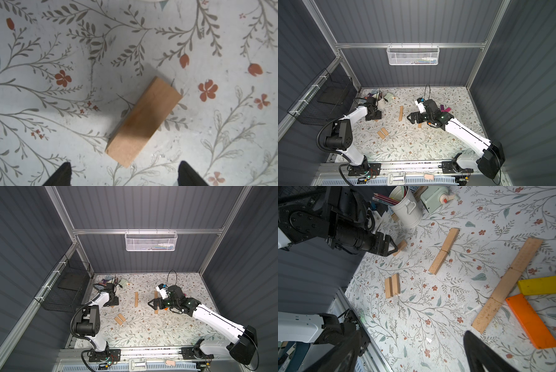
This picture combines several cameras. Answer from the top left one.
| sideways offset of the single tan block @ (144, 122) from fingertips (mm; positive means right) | 17 |
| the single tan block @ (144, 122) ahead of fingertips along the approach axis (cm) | 2.8 |
